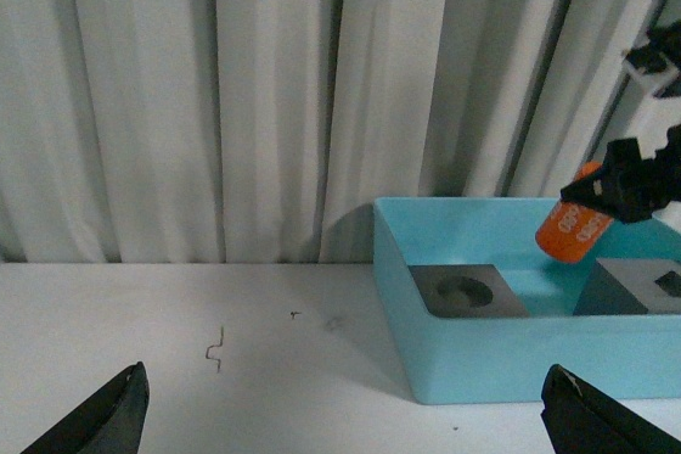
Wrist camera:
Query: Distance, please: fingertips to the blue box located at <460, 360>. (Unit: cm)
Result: 32.9 centimeters
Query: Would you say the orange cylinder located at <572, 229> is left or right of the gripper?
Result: right
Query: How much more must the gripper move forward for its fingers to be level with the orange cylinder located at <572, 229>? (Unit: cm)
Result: 31.8 centimeters
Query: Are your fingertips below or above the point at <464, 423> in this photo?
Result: above
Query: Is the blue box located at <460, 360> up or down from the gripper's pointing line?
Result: down
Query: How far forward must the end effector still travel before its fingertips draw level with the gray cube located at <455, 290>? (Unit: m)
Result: 0.306 meters
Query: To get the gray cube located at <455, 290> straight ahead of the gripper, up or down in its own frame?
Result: down
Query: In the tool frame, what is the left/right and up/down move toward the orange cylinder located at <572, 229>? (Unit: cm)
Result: right: 24.6 centimeters, down: 11.9 centimeters
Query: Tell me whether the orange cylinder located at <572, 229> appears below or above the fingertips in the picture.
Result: above
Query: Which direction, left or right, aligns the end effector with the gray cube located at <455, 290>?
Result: right
